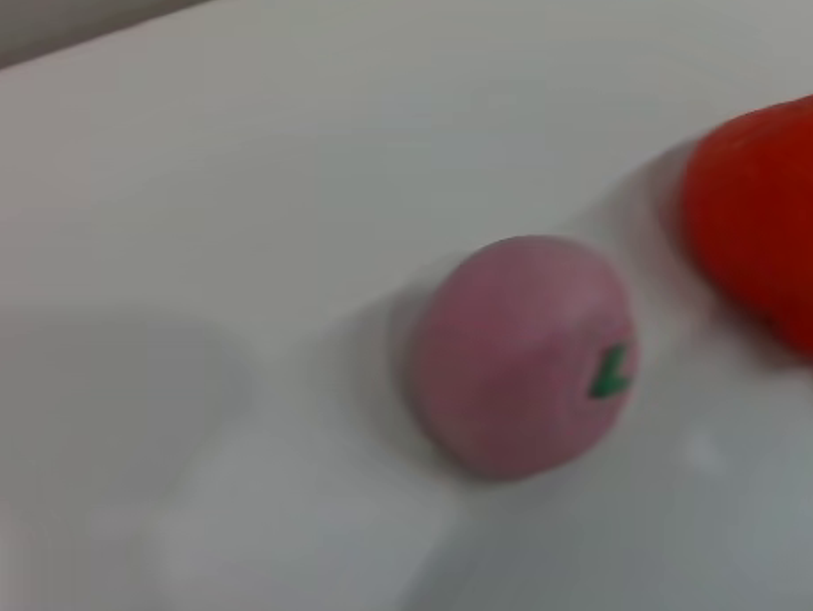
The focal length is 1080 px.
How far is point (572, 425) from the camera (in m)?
0.282
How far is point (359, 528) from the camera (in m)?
0.289
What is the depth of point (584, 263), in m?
0.281
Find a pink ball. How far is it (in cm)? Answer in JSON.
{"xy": [520, 354], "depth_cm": 27.0}
